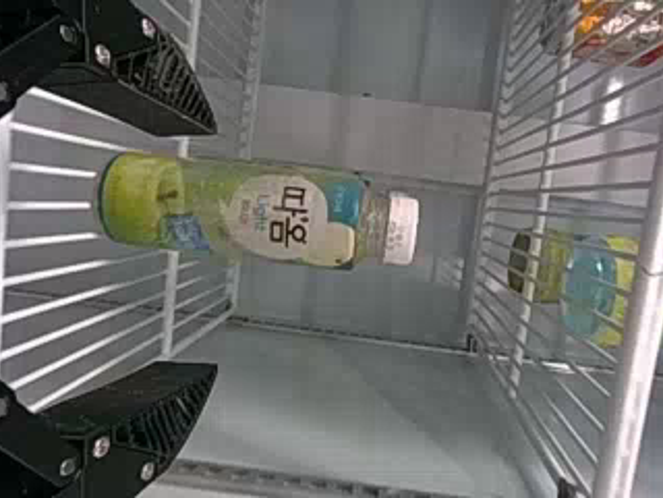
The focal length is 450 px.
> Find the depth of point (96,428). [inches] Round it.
Approx. 5 in
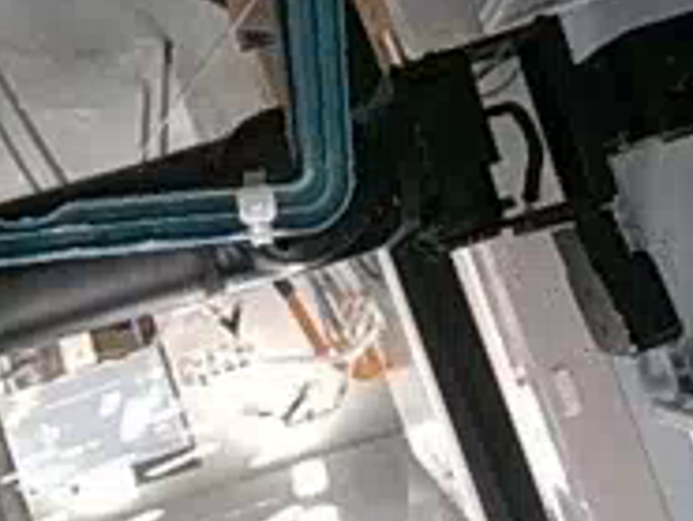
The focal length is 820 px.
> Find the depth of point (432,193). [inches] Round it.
Approx. 17 in
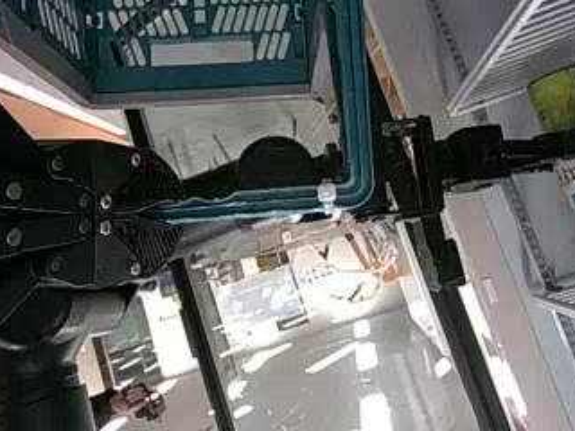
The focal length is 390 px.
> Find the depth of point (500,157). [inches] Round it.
Approx. 14 in
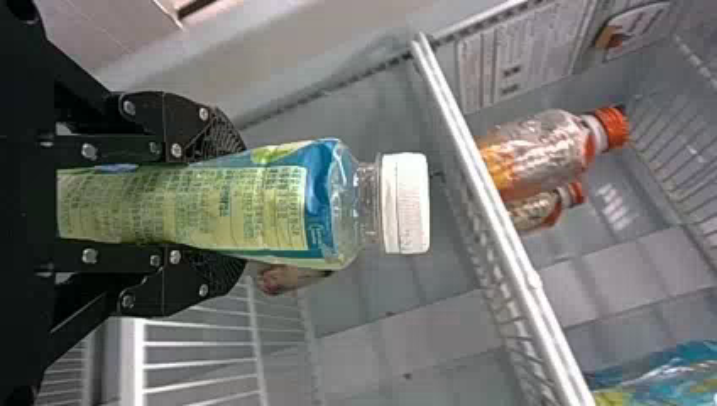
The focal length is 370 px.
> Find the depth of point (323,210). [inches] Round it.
Approx. 5 in
